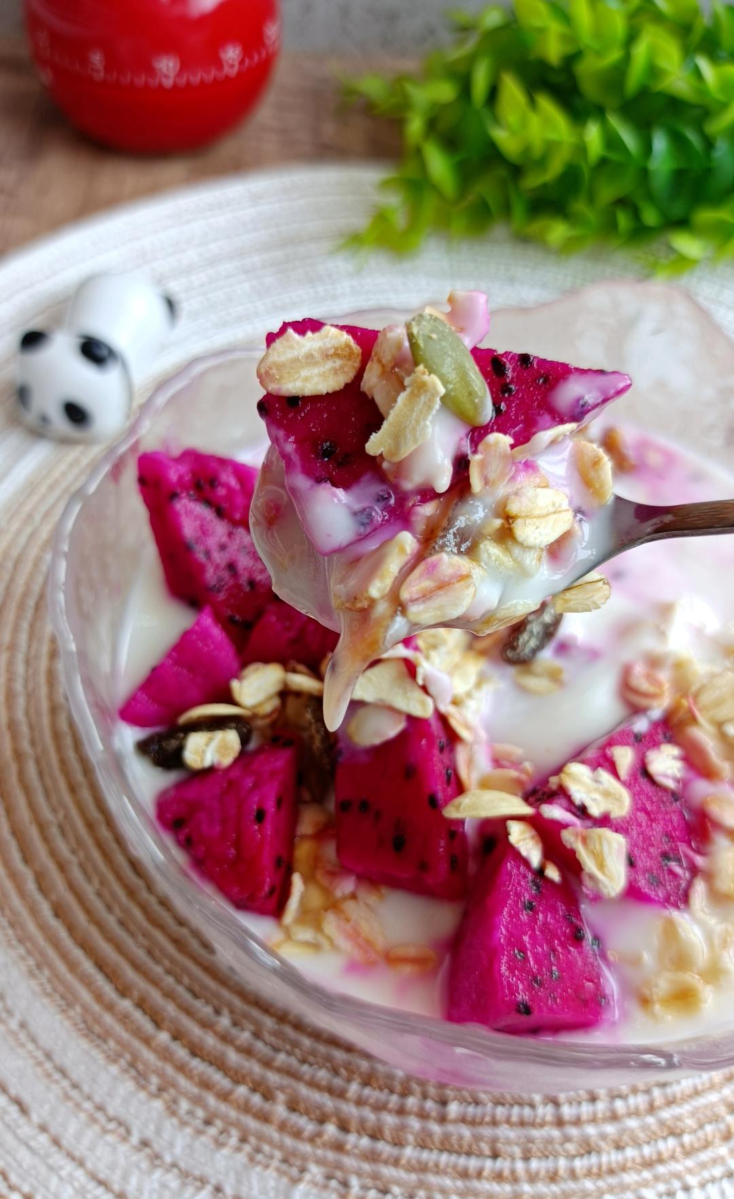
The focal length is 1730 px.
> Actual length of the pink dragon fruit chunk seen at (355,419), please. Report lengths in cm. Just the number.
3.9
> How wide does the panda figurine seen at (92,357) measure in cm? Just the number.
1.9
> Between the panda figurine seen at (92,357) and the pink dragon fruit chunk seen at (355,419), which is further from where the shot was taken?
panda figurine
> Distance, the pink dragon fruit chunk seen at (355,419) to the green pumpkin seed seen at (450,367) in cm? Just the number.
1.2
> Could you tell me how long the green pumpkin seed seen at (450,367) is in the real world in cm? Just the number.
1.4
